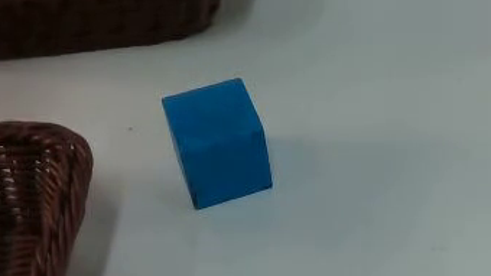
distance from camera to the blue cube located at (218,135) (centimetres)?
48.3
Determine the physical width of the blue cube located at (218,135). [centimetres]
4.7
